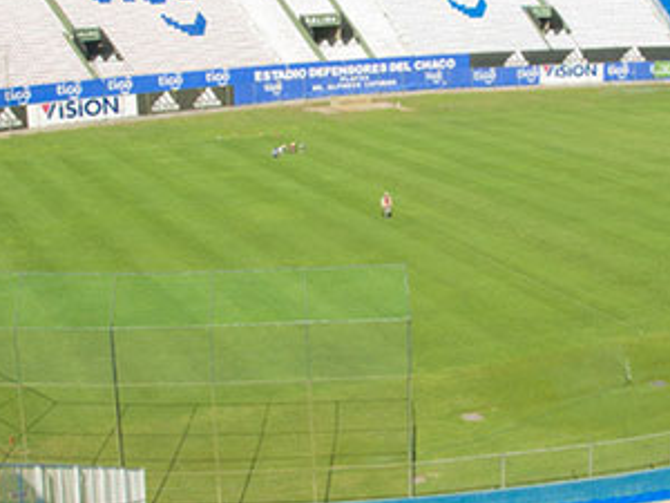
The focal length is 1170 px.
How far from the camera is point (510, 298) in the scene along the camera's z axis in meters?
31.3

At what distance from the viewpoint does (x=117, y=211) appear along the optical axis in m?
41.3

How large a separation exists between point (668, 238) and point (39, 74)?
1533 inches

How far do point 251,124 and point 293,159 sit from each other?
10.6 metres

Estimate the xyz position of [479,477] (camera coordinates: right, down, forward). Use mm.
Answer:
(2780, 4340, 22389)

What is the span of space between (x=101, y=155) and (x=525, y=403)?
31.4 m

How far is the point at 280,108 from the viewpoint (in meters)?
64.9

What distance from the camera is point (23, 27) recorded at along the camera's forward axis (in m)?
66.7

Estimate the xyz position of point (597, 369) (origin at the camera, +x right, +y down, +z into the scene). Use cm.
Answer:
(602, 271, 2651)

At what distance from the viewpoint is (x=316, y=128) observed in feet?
189

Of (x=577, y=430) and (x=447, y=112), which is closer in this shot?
(x=577, y=430)

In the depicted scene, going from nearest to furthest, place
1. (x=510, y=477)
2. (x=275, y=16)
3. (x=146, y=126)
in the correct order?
(x=510, y=477)
(x=146, y=126)
(x=275, y=16)

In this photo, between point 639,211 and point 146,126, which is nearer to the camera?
point 639,211

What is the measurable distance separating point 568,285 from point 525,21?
47.2 m

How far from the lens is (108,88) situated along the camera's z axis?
6291 centimetres

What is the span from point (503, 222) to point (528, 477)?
17.2m

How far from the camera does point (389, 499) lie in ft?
70.4

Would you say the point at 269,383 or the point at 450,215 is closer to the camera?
the point at 269,383

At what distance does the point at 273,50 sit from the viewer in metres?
70.8

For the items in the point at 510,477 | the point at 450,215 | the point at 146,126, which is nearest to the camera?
the point at 510,477

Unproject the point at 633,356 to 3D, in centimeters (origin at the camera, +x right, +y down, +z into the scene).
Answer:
(702, 247, 2716)

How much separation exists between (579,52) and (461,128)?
20472 millimetres

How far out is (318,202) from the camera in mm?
41816
